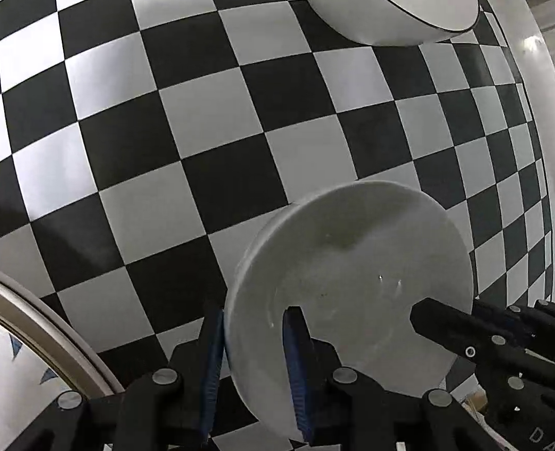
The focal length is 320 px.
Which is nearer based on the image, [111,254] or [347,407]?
[347,407]

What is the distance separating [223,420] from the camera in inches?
6.52

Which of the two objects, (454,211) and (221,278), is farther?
(454,211)

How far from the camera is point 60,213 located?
12.9cm

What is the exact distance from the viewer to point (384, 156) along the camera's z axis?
18.2 centimetres

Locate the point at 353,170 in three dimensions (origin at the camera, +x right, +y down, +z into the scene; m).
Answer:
(0.044, -0.032, 0.177)

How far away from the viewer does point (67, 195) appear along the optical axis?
0.130 m

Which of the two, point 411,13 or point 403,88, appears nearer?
point 411,13

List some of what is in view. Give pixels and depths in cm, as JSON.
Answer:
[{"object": "checkered table", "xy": [157, 131], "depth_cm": 14.2}]

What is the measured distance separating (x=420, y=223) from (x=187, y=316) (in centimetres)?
12.8

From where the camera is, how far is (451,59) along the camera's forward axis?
0.197 m

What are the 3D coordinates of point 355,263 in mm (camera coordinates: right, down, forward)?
(42, 20, 164)

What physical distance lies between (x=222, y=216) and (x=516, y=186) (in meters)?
0.260

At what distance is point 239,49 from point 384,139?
100 mm

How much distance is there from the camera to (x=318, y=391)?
0.252ft

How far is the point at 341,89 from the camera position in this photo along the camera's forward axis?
0.170 m

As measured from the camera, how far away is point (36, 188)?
12.4cm

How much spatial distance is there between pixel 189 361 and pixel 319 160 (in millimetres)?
123
